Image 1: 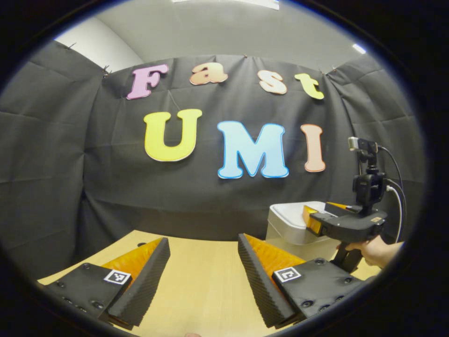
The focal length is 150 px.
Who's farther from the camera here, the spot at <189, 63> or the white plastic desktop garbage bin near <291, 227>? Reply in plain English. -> Looks like the spot at <189, 63>.
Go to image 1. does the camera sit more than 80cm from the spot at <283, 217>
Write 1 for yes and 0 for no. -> 0
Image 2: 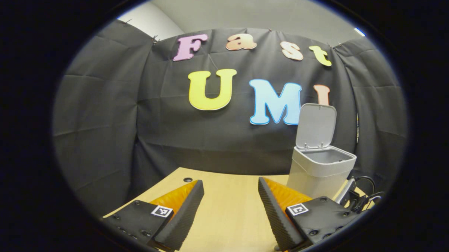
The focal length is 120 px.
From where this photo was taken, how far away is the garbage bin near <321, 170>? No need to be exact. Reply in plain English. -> Approximately 25cm.
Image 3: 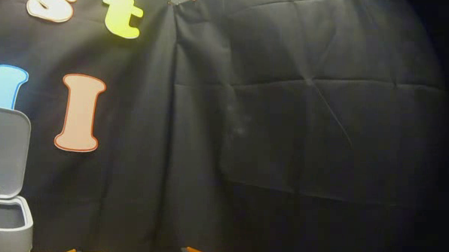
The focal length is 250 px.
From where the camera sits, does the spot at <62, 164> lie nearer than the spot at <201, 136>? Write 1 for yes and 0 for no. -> 1
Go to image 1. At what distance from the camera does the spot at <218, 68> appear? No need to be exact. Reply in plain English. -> Estimated at 82cm.
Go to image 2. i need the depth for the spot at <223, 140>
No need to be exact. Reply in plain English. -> I'd say 77cm.
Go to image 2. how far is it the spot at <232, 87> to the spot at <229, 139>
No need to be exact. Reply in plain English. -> 39cm or so.
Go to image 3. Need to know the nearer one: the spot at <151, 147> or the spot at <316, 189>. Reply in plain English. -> The spot at <316, 189> is nearer.
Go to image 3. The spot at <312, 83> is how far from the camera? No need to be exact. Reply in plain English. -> It's about 82cm away.
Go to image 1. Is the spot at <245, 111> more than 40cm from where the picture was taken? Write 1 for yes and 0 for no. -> 1
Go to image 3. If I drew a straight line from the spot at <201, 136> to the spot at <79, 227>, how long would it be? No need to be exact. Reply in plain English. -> Straight line: 60cm.
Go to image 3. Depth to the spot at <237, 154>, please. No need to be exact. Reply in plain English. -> I'd say 87cm.
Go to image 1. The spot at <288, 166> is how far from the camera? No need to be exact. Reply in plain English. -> It's roughly 80cm from the lens.
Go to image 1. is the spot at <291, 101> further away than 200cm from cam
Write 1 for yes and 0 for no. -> 0
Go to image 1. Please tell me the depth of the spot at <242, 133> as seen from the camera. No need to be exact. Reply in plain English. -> About 79cm from the camera.
